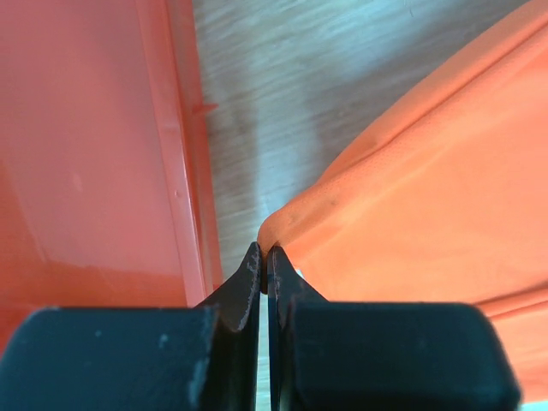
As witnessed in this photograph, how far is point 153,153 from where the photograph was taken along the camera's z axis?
244 millimetres

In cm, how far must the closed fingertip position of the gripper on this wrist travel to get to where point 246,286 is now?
5.7

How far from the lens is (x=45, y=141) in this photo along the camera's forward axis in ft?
0.84

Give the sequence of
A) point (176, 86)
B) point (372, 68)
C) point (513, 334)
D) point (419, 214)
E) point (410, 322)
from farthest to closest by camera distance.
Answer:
point (513, 334)
point (419, 214)
point (372, 68)
point (176, 86)
point (410, 322)

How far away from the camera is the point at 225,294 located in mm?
87

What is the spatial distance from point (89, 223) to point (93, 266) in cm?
4.6

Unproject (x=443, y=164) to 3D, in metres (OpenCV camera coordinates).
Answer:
(0.103, -0.026, 0.204)

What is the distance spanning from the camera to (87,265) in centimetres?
30.5

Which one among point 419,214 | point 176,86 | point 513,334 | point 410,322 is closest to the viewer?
point 410,322

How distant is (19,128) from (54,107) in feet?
0.13

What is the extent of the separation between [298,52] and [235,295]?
0.544 feet

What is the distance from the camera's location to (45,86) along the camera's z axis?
23.7cm

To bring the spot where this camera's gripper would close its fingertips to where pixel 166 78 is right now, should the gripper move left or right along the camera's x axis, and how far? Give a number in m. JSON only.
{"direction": "left", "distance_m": 0.044}

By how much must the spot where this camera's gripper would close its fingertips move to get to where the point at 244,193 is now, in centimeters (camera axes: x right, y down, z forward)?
(-1.9, -2.8, 10.0)

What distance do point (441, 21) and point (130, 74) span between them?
0.19 m

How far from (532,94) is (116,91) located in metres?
0.25

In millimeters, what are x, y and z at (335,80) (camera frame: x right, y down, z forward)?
(37, -77, 205)

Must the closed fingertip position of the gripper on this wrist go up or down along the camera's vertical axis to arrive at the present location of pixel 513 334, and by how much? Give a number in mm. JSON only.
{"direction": "down", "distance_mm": 75}

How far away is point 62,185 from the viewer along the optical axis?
272mm

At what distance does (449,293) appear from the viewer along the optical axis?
0.798 feet

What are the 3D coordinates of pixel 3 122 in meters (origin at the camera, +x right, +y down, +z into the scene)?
(-0.209, -0.065, 0.256)

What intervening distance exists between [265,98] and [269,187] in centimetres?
6.3

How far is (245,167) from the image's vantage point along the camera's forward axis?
240 millimetres

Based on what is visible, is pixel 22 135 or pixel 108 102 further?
pixel 22 135

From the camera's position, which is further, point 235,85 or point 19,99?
point 19,99

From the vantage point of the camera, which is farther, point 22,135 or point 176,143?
point 22,135

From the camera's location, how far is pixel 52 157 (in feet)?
0.86
